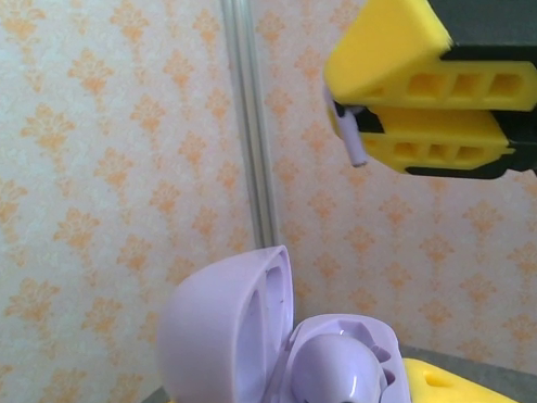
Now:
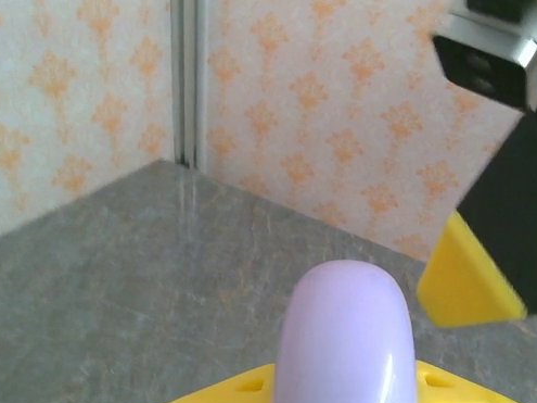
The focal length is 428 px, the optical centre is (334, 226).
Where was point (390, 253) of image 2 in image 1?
[452, 360]
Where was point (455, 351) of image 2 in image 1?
out of view
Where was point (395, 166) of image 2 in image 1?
[441, 284]
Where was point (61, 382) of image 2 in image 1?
out of view
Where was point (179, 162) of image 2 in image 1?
hidden
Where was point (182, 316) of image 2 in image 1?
out of view
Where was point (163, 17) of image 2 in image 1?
[246, 210]
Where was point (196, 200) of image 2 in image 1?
hidden
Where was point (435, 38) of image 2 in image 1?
moved
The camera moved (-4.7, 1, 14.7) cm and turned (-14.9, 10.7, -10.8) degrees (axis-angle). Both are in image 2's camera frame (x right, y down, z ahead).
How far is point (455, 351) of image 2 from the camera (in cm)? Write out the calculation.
Same point in image 1: out of view, so can't triangulate
Estimated depth ≈ 46.8 cm
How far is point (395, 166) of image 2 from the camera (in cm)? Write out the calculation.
Same point in image 1: (441, 284)
Lens distortion: small
Corrected for the turn = (441, 284) rotated by (14.9, -10.7, 10.8) degrees = (357, 183)
Parallax in x = 357 - 395 = -38 px
Pixels from centre = 357 - 334 = 23 px
Depth = (focal length · move right - pixels from centre · move ahead) / parallax = (428 · (-4.7) - 23 · 14.7) / (-38) = (-2011.6 - 338.1) / (-38) = -2349.7 / (-38) = 61.8 cm
